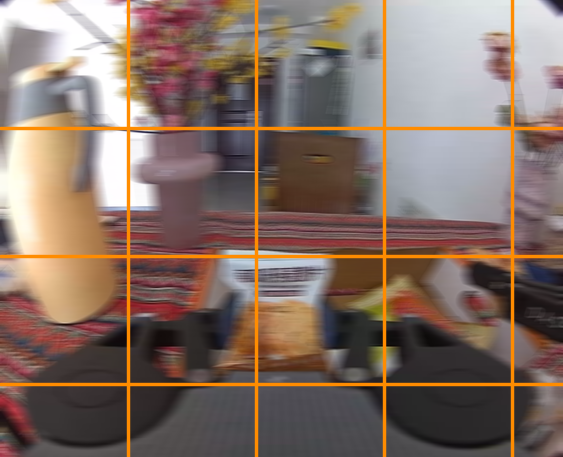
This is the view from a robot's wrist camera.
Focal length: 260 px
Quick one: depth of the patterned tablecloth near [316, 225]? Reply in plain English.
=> Measured from the camera, the patterned tablecloth near [316, 225] is 0.568m away.
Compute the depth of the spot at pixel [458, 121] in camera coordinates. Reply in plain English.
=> The estimated depth of the spot at pixel [458, 121] from the camera is 0.916m.
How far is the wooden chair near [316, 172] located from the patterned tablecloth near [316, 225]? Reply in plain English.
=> The Euclidean distance from the wooden chair near [316, 172] to the patterned tablecloth near [316, 225] measures 0.613m.
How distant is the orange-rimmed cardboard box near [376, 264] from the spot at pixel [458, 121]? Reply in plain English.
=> The spot at pixel [458, 121] and the orange-rimmed cardboard box near [376, 264] sit about 1.067m from each other.
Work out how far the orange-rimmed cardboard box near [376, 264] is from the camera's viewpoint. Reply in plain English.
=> From where the picture was taken, the orange-rimmed cardboard box near [376, 264] is about 0.329m away.
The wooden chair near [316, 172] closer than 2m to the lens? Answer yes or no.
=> Yes.
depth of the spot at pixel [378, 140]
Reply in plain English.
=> The estimated depth of the spot at pixel [378, 140] from the camera is 1.858m.
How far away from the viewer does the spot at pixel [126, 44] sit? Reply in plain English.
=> The spot at pixel [126, 44] lies at roughly 0.201m from the camera.
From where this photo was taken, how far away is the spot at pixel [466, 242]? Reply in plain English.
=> The spot at pixel [466, 242] has a depth from the camera of 0.509m.
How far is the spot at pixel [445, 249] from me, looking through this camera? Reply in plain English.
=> The photo places the spot at pixel [445, 249] at a depth of 0.325m.
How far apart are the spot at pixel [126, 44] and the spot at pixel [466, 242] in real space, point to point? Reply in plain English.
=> The estimated distance from the spot at pixel [466, 242] to the spot at pixel [126, 44] is 0.729m.
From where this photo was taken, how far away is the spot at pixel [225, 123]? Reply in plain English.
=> The estimated depth of the spot at pixel [225, 123] from the camera is 4.359m.
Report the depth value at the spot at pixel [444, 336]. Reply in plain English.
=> The spot at pixel [444, 336] has a depth from the camera of 0.072m.
